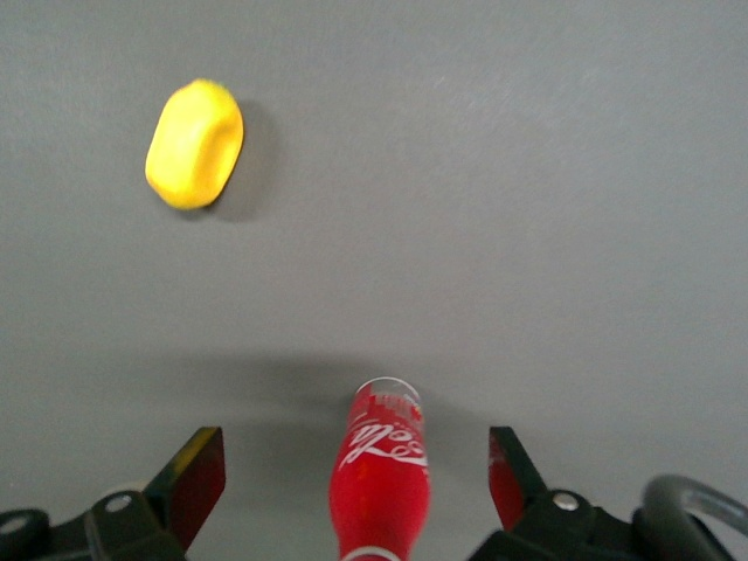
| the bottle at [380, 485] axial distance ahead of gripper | 4 centimeters. |
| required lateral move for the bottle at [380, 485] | Right. |
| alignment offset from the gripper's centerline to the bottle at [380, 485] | Right 1 centimeter / down 4 centimeters. |
